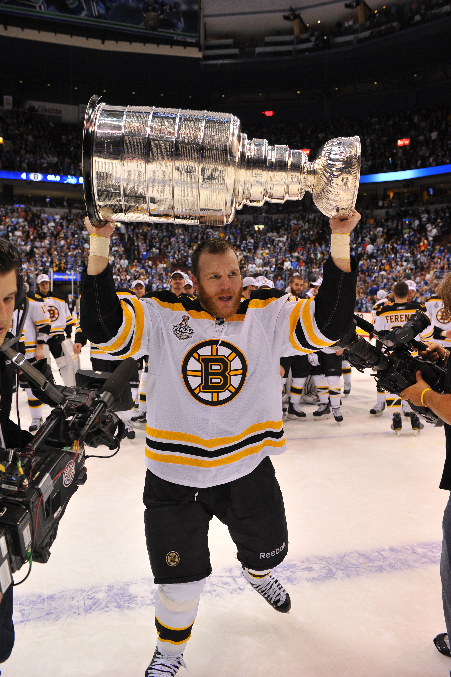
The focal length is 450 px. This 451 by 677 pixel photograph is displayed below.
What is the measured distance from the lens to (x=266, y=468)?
2.09 meters

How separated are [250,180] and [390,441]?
174 inches

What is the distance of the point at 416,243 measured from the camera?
21.4 m

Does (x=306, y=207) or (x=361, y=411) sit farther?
(x=306, y=207)

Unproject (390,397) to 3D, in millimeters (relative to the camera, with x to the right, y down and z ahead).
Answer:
(1979, 709, 5414)

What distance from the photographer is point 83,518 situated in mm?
3377

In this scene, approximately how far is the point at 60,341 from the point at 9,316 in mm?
5043

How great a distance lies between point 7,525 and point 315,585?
213cm

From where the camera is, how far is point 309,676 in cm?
195

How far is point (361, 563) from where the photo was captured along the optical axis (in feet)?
9.32

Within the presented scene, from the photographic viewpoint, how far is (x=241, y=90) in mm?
26969

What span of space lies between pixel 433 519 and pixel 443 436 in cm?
224

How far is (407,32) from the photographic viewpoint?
784 inches

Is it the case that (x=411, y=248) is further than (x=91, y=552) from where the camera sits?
Yes

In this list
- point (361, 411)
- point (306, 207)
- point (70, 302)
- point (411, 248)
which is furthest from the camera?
point (306, 207)

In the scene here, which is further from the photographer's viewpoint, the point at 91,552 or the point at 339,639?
the point at 91,552

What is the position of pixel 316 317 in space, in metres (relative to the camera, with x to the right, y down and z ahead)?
(0.38, -0.09, 1.86)

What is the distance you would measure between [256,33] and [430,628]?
29.9 metres

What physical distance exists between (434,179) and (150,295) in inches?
1080

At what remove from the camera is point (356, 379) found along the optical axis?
8.45m

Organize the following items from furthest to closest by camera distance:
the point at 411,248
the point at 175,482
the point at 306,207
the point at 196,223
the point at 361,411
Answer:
the point at 306,207 → the point at 411,248 → the point at 361,411 → the point at 175,482 → the point at 196,223

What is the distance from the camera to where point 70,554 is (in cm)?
290

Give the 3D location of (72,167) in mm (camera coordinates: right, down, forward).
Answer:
(-8915, -9961, 26266)
